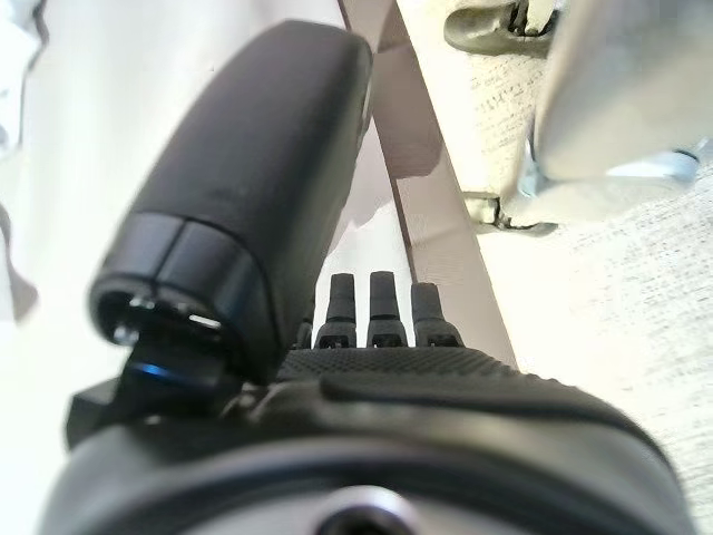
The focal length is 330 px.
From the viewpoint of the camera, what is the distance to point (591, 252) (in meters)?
0.519

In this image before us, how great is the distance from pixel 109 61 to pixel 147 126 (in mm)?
63

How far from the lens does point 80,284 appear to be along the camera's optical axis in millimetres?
250

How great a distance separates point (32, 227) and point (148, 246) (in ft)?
0.948

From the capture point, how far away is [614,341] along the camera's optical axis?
0.517 metres

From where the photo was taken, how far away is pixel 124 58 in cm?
26.6

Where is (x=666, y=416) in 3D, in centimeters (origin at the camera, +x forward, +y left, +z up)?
(50.2, -51.2, -23.0)

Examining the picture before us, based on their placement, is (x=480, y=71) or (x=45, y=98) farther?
(x=480, y=71)

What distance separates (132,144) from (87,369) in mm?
169

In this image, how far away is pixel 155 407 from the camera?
0.054 meters

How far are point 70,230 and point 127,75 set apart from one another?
12.8 centimetres

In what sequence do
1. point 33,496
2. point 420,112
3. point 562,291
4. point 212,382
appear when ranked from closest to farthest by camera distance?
point 212,382 → point 33,496 → point 420,112 → point 562,291

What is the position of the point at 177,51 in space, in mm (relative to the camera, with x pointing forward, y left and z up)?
(274, 123, 172)

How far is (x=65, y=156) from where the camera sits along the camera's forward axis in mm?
259

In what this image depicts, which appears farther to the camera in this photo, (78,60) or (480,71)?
(480,71)

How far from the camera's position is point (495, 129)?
0.546m

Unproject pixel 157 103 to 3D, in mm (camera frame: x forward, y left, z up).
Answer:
(263, 133, 126)

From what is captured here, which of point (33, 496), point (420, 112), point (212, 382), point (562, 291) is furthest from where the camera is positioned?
point (562, 291)

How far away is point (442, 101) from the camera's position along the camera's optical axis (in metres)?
0.557

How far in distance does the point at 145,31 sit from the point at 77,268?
0.641 feet

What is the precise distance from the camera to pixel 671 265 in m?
0.491

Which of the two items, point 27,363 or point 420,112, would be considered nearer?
point 27,363

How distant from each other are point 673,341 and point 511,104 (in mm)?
433
